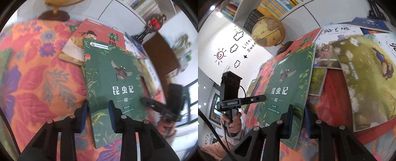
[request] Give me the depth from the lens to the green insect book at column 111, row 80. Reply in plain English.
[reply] The green insect book at column 111, row 80 has a depth from the camera of 14.8 centimeters.
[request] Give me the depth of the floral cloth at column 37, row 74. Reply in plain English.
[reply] The floral cloth at column 37, row 74 has a depth from the camera of 9.6 centimeters.
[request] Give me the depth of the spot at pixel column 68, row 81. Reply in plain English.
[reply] The spot at pixel column 68, row 81 has a depth from the camera of 12.2 centimeters.
